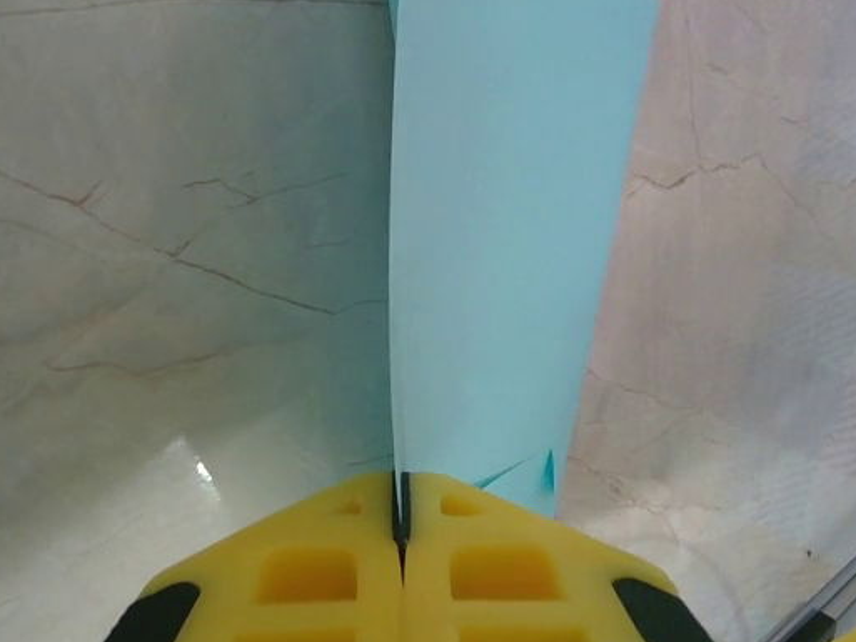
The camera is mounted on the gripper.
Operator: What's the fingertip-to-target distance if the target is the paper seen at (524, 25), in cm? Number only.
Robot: 9.0
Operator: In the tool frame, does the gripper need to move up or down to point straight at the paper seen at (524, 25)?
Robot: up
